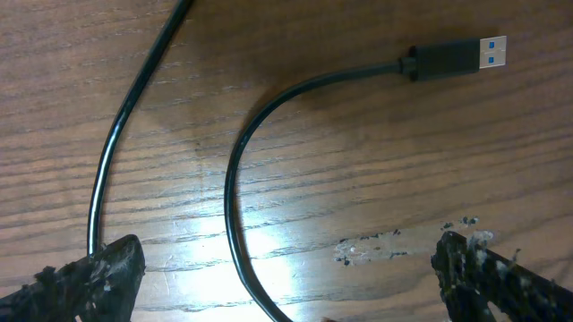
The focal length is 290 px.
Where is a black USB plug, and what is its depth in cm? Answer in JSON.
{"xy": [454, 58], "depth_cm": 12.3}
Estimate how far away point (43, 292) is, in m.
0.062
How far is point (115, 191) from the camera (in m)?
0.143
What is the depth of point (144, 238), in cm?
14.9
